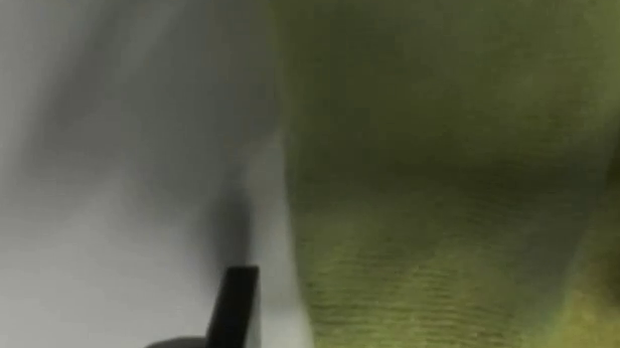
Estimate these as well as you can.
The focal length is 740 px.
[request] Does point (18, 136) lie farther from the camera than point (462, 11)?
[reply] yes
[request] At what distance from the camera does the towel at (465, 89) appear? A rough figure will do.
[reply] 0.14 meters from the camera.
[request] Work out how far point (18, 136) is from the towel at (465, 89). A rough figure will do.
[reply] I get 0.09 meters.
